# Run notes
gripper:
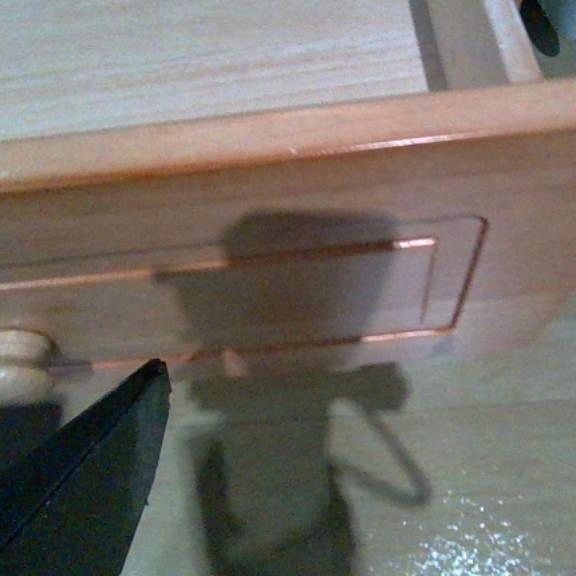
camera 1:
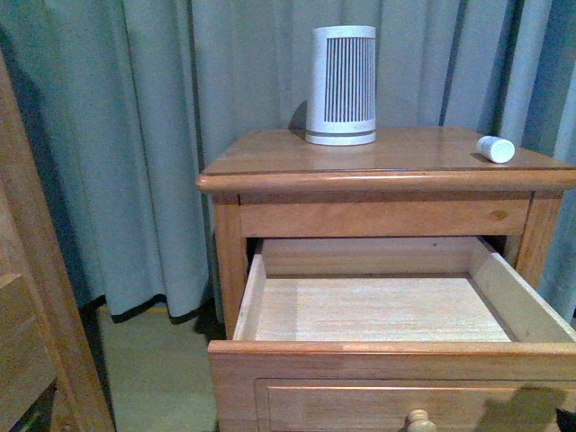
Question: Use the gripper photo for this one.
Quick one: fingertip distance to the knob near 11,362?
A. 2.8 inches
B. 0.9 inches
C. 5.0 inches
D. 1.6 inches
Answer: C

